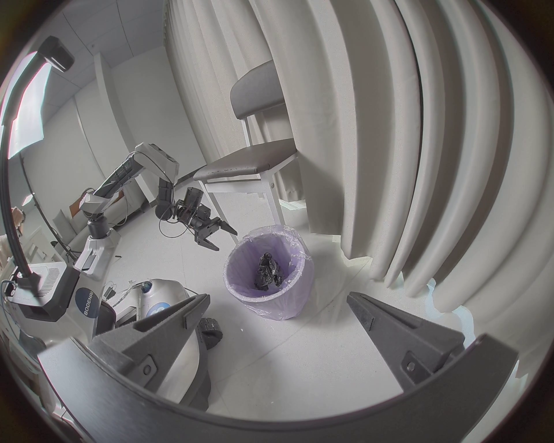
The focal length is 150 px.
Question: Which is at a greater distance from the camera, the surface at (311, 352) or the surface at (305, 171)?
Answer: The surface at (305, 171).

Question: Compute the depth of the surface at (380, 104) in camera coordinates. (Unit: inches) Round it.
Answer: Roughly 9 in.

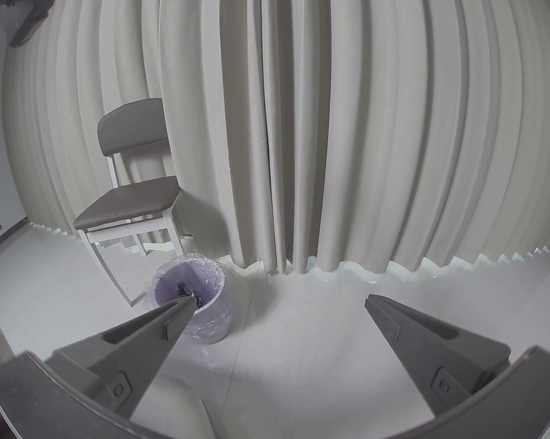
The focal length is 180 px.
Question: Which is at a greater distance from the camera, the surface at (380, 129) or the surface at (294, 306)?
Answer: The surface at (294, 306).

Question: Compute the depth of the surface at (306, 206) in camera coordinates. (Unit: inches) Round it.
Answer: Roughly 26 in.

